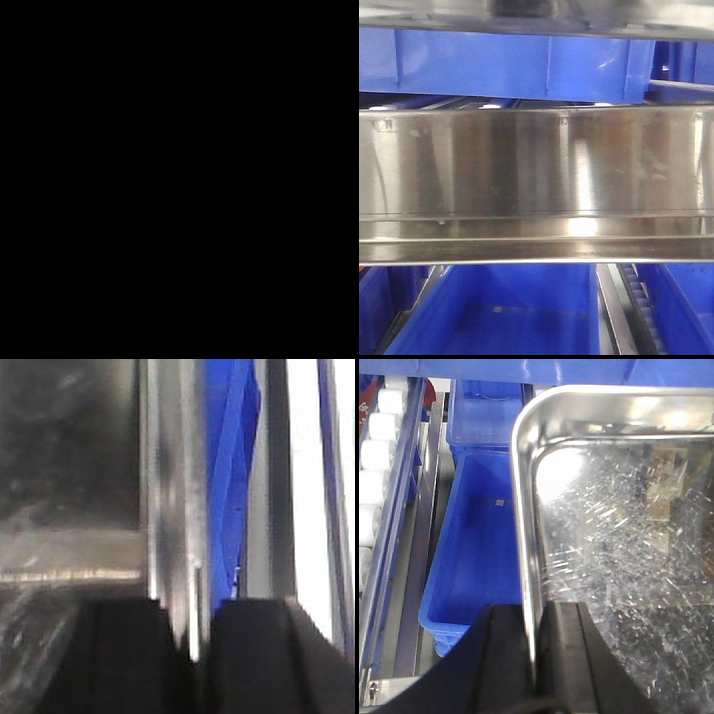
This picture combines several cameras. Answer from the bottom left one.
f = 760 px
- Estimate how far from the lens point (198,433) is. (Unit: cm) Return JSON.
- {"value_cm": 15.5}
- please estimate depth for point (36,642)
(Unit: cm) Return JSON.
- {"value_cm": 15.2}
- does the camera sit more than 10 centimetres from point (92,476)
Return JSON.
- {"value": true}
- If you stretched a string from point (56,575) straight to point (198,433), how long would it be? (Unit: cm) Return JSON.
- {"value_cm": 4.1}
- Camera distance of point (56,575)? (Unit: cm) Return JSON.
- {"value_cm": 15.4}
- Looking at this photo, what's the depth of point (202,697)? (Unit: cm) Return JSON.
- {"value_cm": 10.6}
